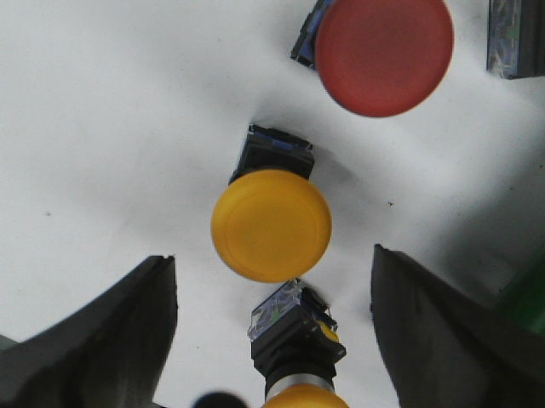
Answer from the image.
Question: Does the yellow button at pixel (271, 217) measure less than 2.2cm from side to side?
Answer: No

